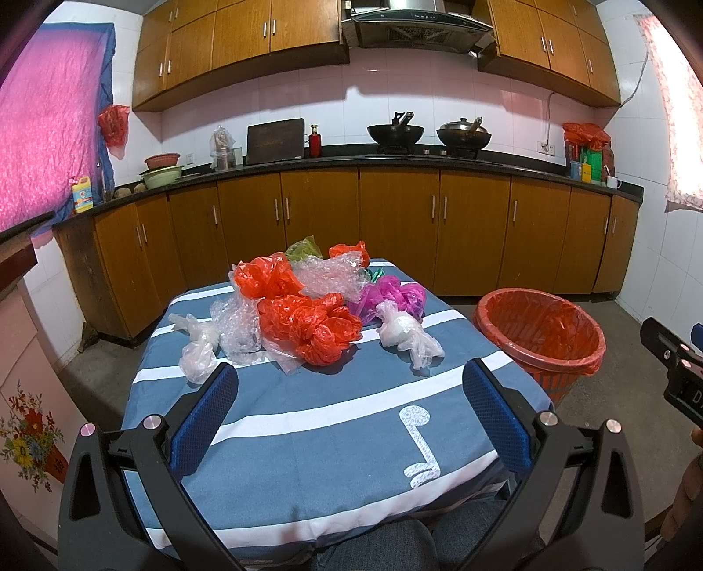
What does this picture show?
A wide-angle view of a kitchen with wooden cabinets, where crumpled plastic bags are piled on a cloth-covered table in front of two dark gripper jaws.

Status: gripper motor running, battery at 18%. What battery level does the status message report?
18%

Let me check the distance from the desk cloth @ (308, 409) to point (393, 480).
129 millimeters.

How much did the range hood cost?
The photo can't tell.

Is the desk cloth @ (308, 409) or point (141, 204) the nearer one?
The desk cloth @ (308, 409).

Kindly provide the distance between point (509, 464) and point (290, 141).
1899 millimeters.

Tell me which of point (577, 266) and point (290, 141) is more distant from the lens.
Point (290, 141).

